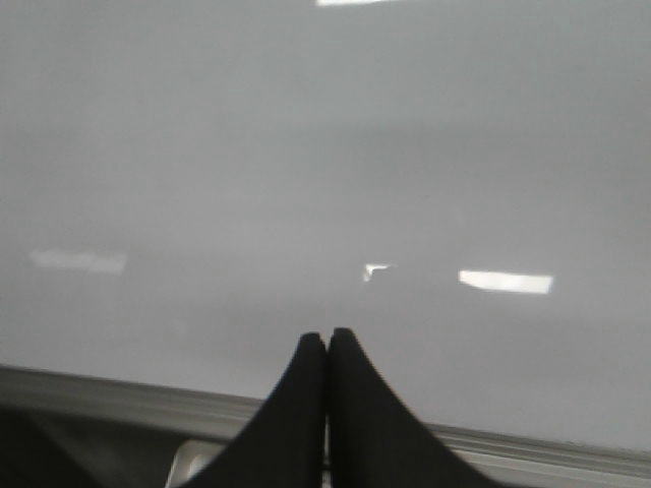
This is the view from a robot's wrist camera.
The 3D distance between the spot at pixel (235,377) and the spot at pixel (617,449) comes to 6.3 inches.
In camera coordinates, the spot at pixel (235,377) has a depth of 8.9 inches.
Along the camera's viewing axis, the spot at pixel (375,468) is 2.5 inches out.
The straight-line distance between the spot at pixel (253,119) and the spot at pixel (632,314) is 7.0 inches.
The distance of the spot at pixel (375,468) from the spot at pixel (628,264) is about 7.0 inches.
